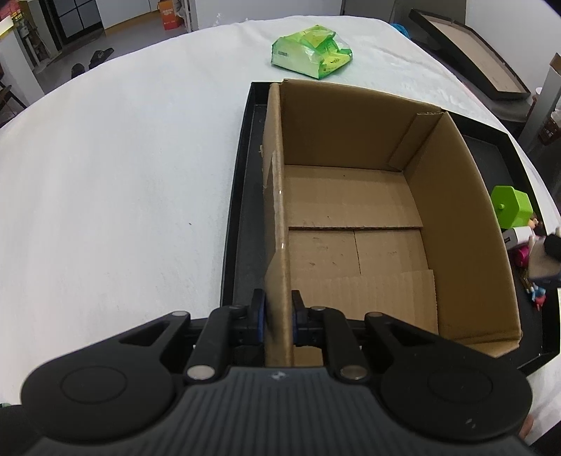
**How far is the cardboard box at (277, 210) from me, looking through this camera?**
Around 0.134 m.

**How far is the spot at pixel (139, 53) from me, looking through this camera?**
Around 0.415 m.

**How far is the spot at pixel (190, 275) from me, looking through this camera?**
Around 0.214 m.

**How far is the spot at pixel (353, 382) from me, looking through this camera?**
Around 0.056 m.

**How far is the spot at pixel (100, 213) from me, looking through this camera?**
Around 0.241 m.

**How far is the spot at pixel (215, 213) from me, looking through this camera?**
Around 0.241 m.

